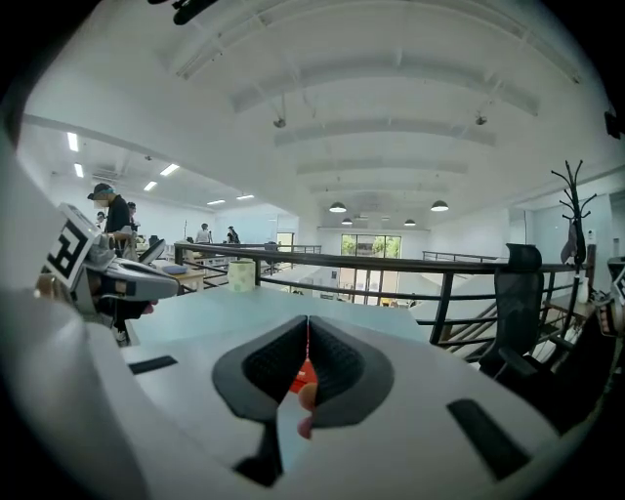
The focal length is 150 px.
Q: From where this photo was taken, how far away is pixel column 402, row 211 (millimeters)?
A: 5265
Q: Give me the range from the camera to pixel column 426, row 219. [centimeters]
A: 504.9
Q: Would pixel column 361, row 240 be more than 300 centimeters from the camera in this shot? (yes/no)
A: yes
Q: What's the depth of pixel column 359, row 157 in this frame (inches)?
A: 147.1
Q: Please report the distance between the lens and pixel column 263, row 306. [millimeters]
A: 700
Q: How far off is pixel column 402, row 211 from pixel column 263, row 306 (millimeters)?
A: 6268
